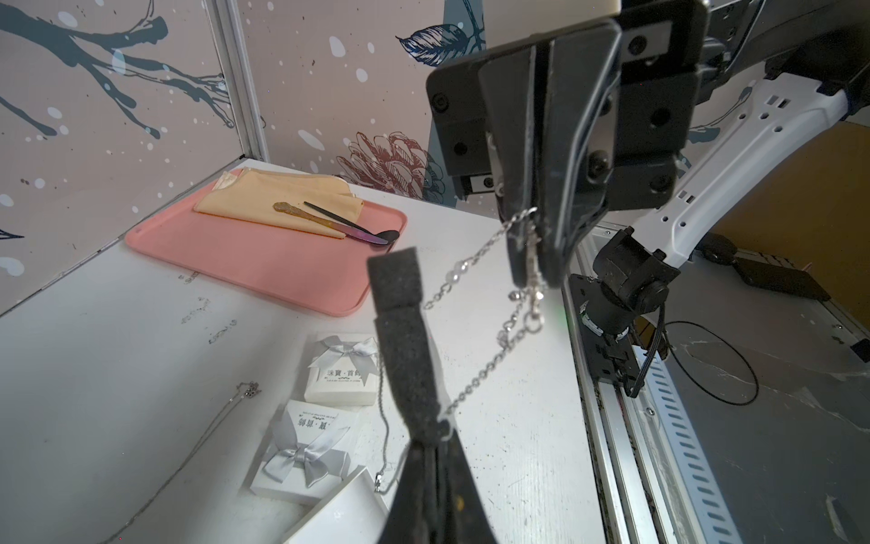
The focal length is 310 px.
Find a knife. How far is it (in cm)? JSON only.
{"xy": [282, 206], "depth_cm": 57.5}
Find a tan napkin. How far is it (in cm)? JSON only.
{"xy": [243, 199], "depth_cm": 57.0}
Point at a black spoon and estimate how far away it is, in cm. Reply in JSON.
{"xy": [391, 235], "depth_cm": 55.8}
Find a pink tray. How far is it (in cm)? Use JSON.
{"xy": [306, 269], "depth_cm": 48.1}
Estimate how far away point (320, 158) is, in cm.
75.4
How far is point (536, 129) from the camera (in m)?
0.096
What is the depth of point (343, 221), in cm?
56.8
